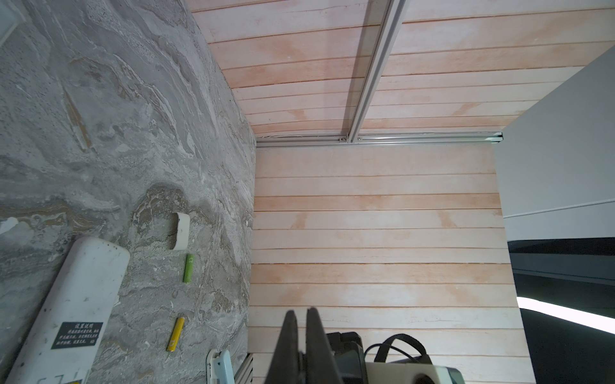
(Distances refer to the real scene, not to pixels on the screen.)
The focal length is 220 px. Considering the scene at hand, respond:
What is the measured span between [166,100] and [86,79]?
11.6cm

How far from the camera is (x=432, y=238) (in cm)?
80.5

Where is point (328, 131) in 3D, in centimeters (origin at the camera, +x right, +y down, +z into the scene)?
(10.8, -24.6, 85.3)

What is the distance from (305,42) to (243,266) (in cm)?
58.1

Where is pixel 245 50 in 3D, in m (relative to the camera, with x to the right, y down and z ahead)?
(-0.128, -0.321, 0.499)

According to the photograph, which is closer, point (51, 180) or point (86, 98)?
point (51, 180)

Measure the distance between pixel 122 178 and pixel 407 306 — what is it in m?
0.86

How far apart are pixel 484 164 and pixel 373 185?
0.45m

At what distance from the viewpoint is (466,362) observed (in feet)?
2.37

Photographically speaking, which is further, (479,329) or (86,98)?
(479,329)

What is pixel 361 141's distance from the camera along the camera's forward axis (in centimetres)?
86.5

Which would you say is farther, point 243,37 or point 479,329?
point 479,329

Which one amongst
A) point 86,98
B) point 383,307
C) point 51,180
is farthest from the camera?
point 383,307

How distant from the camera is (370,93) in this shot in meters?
0.58

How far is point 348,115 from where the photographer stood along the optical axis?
2.487 feet

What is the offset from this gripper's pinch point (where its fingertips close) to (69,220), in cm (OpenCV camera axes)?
(-20.5, -3.3, 9.7)

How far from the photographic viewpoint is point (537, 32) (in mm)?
482

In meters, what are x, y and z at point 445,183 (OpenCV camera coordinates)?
(0.569, -0.055, 0.844)

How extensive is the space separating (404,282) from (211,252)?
670mm

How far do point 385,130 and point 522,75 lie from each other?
382 mm

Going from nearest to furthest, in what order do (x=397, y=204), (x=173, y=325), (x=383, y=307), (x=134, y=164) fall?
(x=134, y=164) < (x=173, y=325) < (x=383, y=307) < (x=397, y=204)

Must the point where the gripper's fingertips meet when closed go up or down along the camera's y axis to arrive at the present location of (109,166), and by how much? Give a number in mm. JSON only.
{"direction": "up", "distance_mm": 82}

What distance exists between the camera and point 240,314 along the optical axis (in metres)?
0.62

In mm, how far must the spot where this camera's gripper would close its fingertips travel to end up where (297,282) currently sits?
733

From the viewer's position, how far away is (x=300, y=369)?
0.242ft

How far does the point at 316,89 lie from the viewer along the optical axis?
63.6 centimetres

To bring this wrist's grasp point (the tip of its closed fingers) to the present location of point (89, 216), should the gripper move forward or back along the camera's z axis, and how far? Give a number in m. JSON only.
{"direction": "forward", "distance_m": 0.114}
